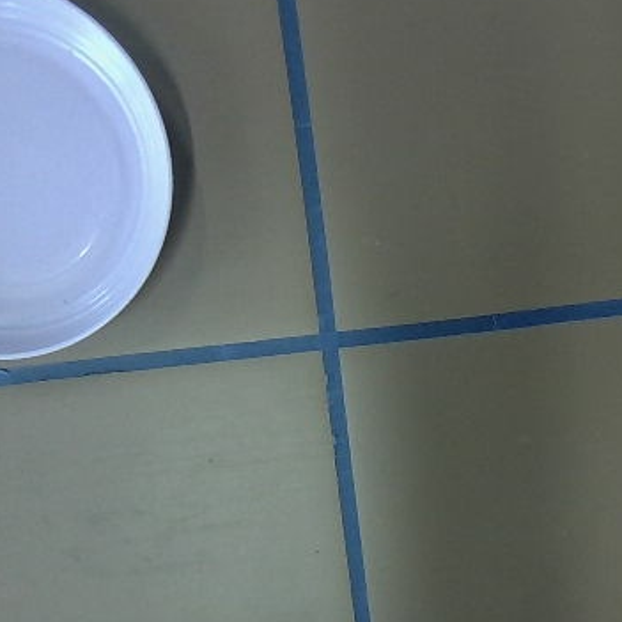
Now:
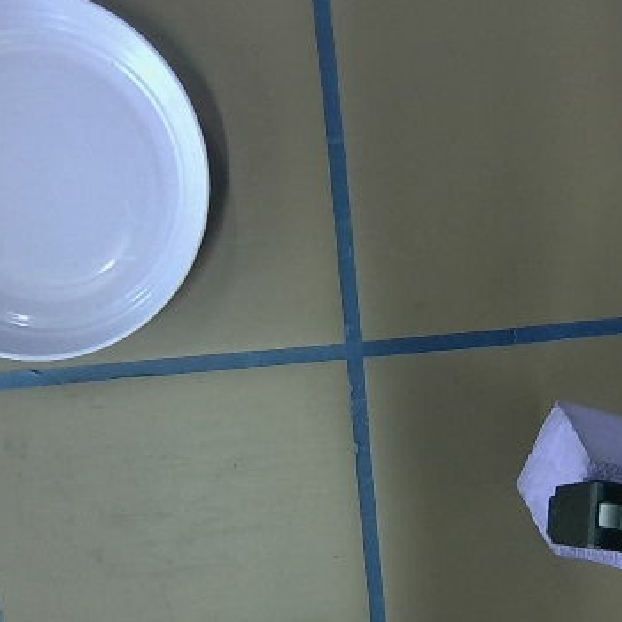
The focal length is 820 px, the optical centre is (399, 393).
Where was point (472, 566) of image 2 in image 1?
[456, 558]
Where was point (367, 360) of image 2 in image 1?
[342, 351]
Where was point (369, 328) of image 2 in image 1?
[343, 318]
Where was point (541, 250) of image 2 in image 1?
[518, 233]
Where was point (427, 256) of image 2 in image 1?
[401, 241]
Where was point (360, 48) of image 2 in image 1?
[325, 28]
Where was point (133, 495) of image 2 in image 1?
[109, 493]
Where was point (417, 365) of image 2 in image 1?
[394, 355]
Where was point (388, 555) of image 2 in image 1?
[371, 549]
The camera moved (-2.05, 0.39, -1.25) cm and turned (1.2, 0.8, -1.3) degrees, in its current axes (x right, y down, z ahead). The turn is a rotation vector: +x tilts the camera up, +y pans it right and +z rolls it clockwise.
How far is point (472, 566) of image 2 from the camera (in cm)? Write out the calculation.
In image 1: (456, 558)
Lens distortion: small
With the camera's turn undone = (456, 558) rotated by (-1.2, -0.8, 1.3) degrees = (441, 577)
Disparity in x = 441 - 472 = -31 px
Pixels from centre = 441 - 399 = 42 px
Depth = (focal length · move right - pixels from centre · move ahead) / disparity = (820 · (-2.05) - 42 · (-1.25)) / (-31) = (-1681 - (-52.5)) / (-31) = -1628.5 / (-31) = 52.5 cm
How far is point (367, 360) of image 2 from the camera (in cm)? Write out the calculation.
In image 1: (342, 351)
Lens distortion: small
With the camera's turn undone = (342, 351) rotated by (-1.2, -0.8, 1.3) degrees = (331, 367)
Disparity in x = 331 - 367 = -36 px
Pixels from centre = 331 - 399 = -68 px
Depth = (focal length · move right - pixels from centre · move ahead) / disparity = (820 · (-2.05) - (-68) · (-1.25)) / (-36) = (-1681 - 85) / (-36) = -1766 / (-36) = 49.1 cm
